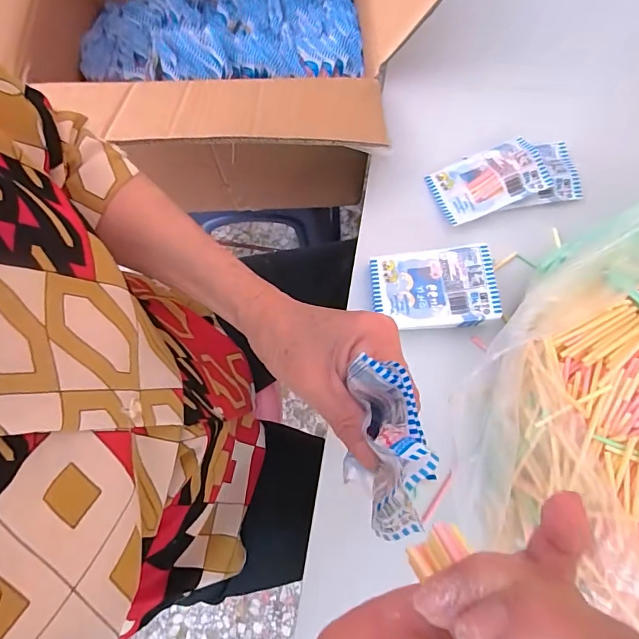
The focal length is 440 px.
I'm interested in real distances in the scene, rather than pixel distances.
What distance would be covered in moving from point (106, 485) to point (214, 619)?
0.922 meters

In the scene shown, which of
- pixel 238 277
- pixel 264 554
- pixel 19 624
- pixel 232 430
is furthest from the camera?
pixel 264 554

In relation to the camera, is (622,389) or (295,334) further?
(622,389)

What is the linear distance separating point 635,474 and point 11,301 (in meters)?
0.398

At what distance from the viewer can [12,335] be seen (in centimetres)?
20.4

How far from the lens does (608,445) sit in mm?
313

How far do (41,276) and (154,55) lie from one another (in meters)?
0.499

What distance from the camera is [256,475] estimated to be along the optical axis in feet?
1.567

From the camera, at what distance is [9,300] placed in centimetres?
20.6

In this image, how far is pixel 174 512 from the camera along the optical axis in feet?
1.148

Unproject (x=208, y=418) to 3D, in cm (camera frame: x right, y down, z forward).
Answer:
(-9.2, 8.2, 36.3)

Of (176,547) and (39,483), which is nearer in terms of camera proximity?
(39,483)

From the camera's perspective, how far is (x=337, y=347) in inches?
9.65

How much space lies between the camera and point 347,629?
0.533 feet

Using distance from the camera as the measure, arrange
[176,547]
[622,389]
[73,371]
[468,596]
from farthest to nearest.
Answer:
[176,547]
[622,389]
[73,371]
[468,596]

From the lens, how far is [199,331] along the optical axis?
443 millimetres

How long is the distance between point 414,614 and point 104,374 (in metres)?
0.187

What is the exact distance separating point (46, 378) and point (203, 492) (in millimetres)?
206

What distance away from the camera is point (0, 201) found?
20.2 centimetres

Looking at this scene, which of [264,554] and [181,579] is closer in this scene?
[181,579]

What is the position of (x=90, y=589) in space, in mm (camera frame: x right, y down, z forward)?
(-110, 130, 211)

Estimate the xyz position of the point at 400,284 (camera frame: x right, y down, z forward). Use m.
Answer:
(0.073, -0.031, 0.391)

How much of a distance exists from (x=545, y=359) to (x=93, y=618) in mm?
342
